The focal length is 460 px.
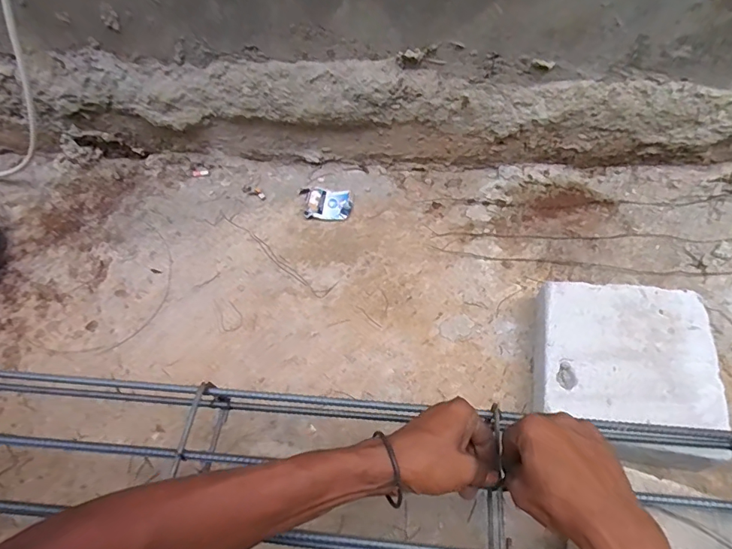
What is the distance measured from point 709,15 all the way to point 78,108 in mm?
982

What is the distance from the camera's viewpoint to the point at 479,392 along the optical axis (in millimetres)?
623

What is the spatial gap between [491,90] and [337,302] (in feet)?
1.345

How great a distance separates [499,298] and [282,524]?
473mm

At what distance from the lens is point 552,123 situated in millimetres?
733

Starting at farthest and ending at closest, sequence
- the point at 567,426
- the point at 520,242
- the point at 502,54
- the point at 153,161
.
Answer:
the point at 153,161 → the point at 520,242 → the point at 502,54 → the point at 567,426

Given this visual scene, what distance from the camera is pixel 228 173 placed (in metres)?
0.893

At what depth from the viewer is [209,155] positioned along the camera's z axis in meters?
0.891

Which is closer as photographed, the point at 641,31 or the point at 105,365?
the point at 641,31

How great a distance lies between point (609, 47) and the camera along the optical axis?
2.119 ft

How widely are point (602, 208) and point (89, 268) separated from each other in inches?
34.94

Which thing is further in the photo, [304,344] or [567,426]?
[304,344]

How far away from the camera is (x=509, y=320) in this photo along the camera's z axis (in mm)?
674

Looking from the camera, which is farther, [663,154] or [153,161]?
[153,161]

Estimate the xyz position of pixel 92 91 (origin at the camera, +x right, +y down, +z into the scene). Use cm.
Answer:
(-46.5, -31.2, 80.8)

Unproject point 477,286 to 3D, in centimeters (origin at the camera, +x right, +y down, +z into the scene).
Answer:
(17.5, 1.9, 71.1)

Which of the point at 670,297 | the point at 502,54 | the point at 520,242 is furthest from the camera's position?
the point at 520,242

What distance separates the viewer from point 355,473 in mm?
341

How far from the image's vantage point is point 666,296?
0.585m

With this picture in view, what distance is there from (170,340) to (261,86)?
0.425m

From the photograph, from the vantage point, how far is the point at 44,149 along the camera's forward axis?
94.8 cm

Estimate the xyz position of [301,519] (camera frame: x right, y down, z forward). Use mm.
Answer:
(-47, 182, 341)

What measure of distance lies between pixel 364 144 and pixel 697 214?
22.52 inches
